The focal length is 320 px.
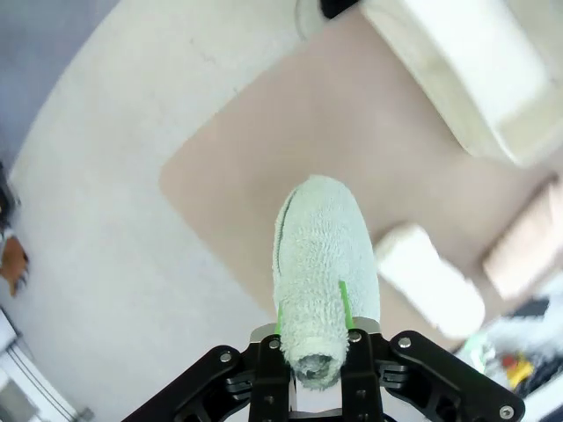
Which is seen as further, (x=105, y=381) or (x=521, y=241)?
(x=105, y=381)

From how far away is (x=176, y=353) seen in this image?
1828mm

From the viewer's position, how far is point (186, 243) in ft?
5.086

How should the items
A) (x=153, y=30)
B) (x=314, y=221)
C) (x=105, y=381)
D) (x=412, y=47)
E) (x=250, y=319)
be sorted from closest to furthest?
(x=314, y=221) < (x=412, y=47) < (x=153, y=30) < (x=250, y=319) < (x=105, y=381)

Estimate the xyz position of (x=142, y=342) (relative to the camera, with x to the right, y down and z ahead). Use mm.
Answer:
(-895, 841, 1852)

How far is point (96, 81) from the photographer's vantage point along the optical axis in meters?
1.385

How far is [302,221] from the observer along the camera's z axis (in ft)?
0.539

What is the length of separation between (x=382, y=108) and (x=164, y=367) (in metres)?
2.110

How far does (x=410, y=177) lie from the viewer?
438mm

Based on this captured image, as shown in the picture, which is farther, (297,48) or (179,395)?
(297,48)

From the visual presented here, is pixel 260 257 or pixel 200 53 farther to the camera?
pixel 200 53

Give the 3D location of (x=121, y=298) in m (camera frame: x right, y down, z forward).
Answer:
(-0.973, 0.520, 1.765)

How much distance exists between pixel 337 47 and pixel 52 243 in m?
2.160

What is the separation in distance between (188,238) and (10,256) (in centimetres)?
174.8

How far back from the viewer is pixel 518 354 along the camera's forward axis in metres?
0.644

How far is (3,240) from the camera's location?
1866mm

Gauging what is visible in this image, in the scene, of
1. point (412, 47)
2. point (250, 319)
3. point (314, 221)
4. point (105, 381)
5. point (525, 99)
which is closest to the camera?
point (314, 221)

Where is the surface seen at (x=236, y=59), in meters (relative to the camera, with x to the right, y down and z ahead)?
(-0.184, -0.663, 1.247)

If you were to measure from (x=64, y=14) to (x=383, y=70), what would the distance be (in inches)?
76.55

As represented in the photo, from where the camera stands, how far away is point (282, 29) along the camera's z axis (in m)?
1.177

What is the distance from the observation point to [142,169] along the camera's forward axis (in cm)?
147.6

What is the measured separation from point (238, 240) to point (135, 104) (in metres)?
1.221

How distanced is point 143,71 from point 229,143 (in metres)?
1.182
